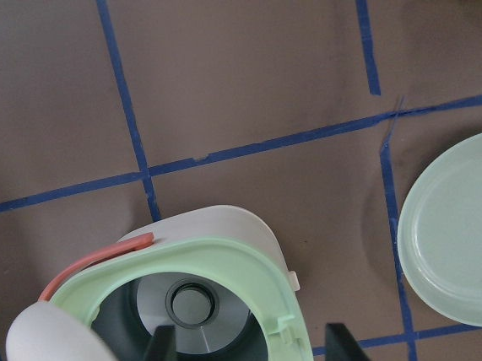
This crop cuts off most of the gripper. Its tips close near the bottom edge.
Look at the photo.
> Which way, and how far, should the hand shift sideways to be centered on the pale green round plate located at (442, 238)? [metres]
Right: 0.211 m.
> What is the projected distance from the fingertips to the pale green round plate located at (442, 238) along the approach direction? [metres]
0.233 m.
